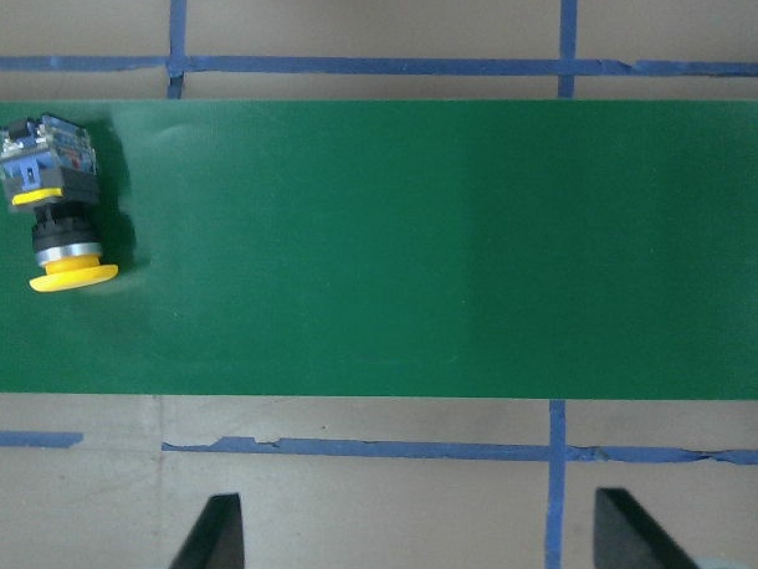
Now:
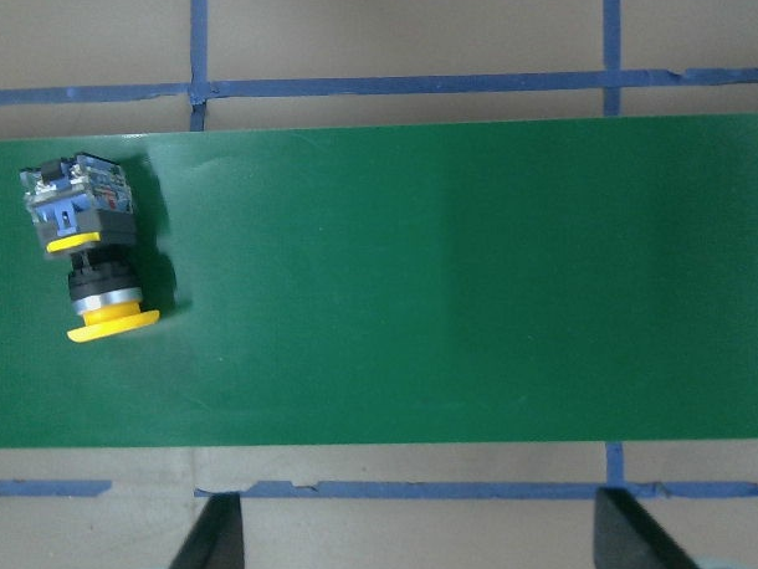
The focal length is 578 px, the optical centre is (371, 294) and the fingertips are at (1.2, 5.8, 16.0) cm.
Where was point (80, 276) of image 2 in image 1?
[42, 229]
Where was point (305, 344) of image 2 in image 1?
[255, 302]
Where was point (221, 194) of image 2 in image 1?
[181, 158]
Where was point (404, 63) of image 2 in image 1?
[373, 45]
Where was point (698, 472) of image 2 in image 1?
[635, 437]
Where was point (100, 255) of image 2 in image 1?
[62, 210]
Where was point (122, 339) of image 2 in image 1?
[82, 291]
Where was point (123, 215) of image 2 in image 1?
[86, 175]
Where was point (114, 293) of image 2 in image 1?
[75, 246]
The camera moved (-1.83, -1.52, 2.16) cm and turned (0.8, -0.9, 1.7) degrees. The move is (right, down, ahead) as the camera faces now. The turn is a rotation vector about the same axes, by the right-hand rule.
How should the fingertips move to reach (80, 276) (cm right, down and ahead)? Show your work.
Match in image 1: (42, 229)
Lens distortion: small
Corrected for the turn = (42, 229) rotated by (-0.8, 0.9, -1.7) degrees = (53, 247)
Shift in y = 247 - 276 = -29 px
Pixels from centre = 247 - 294 = -47 px
Depth = (focal length * move down - pixels from centre * move ahead) / shift = (578 * (-1.52) - (-47) * 2.16) / (-29) = (-878.56 - (-101.52)) / (-29) = -777.04 / (-29) = 26.8 cm
Right of the camera = (x - centre x) * depth / focal length = (80 - 371) * 26.8 / 578 = -13.5 cm
Down from the camera = (y - centre y) * depth / focal length = (276 - 294) * 26.8 / 578 = -0.8 cm
Offset = (right, down, depth) - fingertips = (-13.5, -0.8, 26.8) - (1.2, 5.8, 16.0) = (-14.7, -6.6, 10.8) cm
Is that point where the fingertips would close? no
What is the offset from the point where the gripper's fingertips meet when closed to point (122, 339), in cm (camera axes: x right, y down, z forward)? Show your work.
Match in image 1: (82, 291)
Lens distortion: small
Corrected for the turn = (82, 291) rotated by (-0.8, 0.9, -1.7) degrees = (93, 307)
Shift in y = 307 - 339 = -32 px
Pixels from centre = 307 - 294 = 13 px
Depth = (focal length * move down - pixels from centre * move ahead) / shift = (578 * (-1.52) - 13 * 2.16) / (-32) = (-878.56 - 28.08) / (-32) = -906.64 / (-32) = 28.3 cm
Right of the camera = (x - centre x) * depth / focal length = (122 - 371) * 28.3 / 578 = -12.2 cm
Down from the camera = (y - centre y) * depth / focal length = (339 - 294) * 28.3 / 578 = 2.2 cm
Offset = (right, down, depth) - fingertips = (-12.2, 2.2, 28.3) - (1.2, 5.8, 16.0) = (-13.4, -3.6, 12.3) cm
Is that point where the fingertips would close? no
